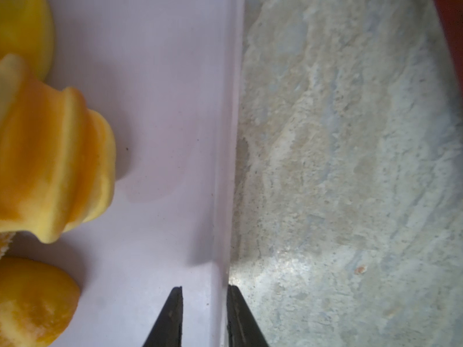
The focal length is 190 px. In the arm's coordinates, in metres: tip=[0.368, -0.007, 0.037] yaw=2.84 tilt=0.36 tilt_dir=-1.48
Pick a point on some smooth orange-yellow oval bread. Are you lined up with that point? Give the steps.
Smooth orange-yellow oval bread: at (24, 298)
Where the gripper would land: (206, 276)
Offset right in the image ≈ -0.089 m
Offset up in the image ≈ -0.001 m
Image right, in the arm's axes = (cos(yaw), sin(yaw)) = (cos(2.84), sin(2.84)) = (-0.955, 0.297)
Image up, in the arm's axes = (-sin(yaw), cos(yaw)) = (-0.297, -0.955)
Move = offset right × image right + offset up × image up = -0.089 × (-0.955, 0.297) + (-0.001) × (-0.297, -0.955) = (0.085, -0.025) m
Target = tip + move = (0.368, -0.007) + (0.085, -0.025) = (0.453, -0.032) m
Distance to move = √(0.085² + (-0.025)²) = 0.089 m
Lined up (within 0.02 m)? 0.089 ≥ 0.02, so no
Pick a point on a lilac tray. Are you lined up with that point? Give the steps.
Lilac tray: at (149, 57)
Where the gripper would land: (206, 276)
Offset right in the image ≈ -0.026 m
Offset up in the image ≈ 0.108 m
Image right, in the arm's axes = (cos(yaw), sin(yaw)) = (cos(2.84), sin(2.84)) = (-0.955, 0.297)
Image up, in the arm's axes = (-sin(yaw), cos(yaw)) = (-0.297, -0.955)
Move = offset right × image right + offset up × image up = -0.026 × (-0.955, 0.297) + 0.108 × (-0.297, -0.955) = (-0.007, -0.111) m
Target = tip + move = (0.368, -0.007) + (-0.007, -0.111) = (0.361, -0.118) m
Distance to move = √((-0.007)² + (-0.111)²) = 0.111 m
Lined up (within 0.02 m)? 0.111 ≥ 0.02, so no
